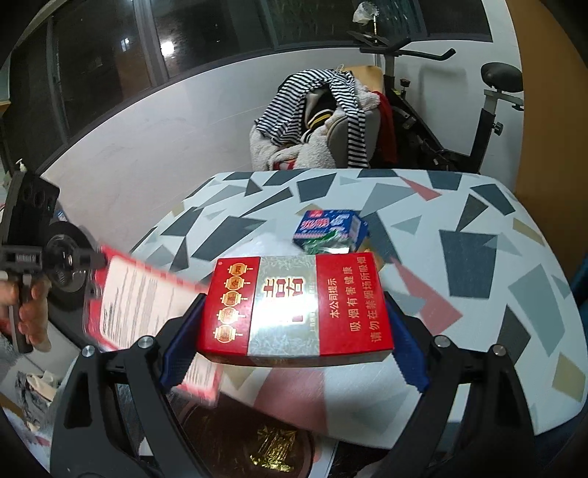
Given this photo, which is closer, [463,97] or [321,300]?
[321,300]

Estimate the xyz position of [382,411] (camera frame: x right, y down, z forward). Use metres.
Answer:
(0.082, 0.165, 0.154)

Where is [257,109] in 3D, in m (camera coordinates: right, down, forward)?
(-0.208, -0.707, 1.115)

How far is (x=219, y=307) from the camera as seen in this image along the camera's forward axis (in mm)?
99

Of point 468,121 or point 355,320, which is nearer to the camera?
point 355,320

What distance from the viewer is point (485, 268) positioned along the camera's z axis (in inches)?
9.32

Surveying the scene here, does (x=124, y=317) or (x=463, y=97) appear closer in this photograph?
(x=124, y=317)

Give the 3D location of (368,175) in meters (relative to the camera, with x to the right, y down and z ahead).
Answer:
(0.189, -0.154, 0.546)

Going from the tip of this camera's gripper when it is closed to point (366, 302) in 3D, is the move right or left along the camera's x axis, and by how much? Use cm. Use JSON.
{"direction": "right", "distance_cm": 3.1}

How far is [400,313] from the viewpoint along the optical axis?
0.088 meters

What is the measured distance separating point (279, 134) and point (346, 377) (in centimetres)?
98.1

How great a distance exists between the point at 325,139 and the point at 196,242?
0.529m

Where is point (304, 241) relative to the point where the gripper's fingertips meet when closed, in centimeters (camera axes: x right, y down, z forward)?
(1.4, -2.9, 19.7)

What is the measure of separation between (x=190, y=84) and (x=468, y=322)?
1.370 m

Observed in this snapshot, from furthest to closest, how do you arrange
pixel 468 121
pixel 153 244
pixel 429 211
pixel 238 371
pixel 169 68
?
pixel 169 68
pixel 468 121
pixel 153 244
pixel 429 211
pixel 238 371

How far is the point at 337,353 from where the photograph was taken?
80 millimetres

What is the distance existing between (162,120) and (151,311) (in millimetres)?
1190

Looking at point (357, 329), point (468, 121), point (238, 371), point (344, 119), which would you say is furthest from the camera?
point (468, 121)

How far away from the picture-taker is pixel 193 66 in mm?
973

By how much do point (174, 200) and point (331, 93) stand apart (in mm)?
1010

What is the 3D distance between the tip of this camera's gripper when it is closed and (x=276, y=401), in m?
0.150

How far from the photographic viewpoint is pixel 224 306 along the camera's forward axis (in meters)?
0.100

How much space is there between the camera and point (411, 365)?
6.6 cm

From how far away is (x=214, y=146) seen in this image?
44.65 inches

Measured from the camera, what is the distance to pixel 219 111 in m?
1.046

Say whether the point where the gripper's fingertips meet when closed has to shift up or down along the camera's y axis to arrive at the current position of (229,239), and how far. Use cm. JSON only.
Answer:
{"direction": "up", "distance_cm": 2.8}

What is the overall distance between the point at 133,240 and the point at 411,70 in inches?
79.88
